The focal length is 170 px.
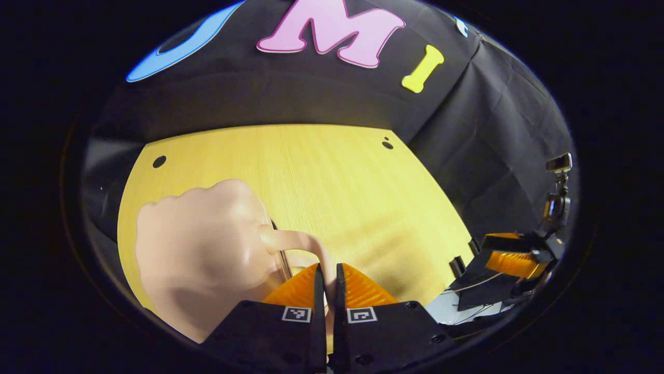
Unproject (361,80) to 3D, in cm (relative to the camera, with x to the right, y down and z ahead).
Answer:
(7.7, -37.2, 39.7)

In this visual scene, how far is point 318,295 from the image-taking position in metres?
0.09

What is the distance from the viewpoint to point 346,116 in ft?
1.76

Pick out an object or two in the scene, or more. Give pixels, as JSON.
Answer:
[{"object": "pink suitcase", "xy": [202, 249]}]

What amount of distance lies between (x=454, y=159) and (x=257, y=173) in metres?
0.92

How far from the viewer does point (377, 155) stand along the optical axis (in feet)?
1.79

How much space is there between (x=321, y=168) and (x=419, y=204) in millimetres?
317

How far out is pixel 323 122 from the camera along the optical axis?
530mm

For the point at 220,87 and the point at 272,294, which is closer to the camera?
the point at 272,294

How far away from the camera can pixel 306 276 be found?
0.11 m

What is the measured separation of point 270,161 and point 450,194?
3.114 feet

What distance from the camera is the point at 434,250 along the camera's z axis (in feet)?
1.25

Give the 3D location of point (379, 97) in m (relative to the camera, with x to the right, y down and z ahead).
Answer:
(0.155, -0.367, 0.491)

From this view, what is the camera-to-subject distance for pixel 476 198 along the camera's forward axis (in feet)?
2.38

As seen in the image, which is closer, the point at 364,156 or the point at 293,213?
the point at 293,213

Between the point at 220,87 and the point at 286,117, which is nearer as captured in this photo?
the point at 220,87

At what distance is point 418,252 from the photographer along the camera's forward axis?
1.179 feet

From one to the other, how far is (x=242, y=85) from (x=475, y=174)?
107.9 centimetres
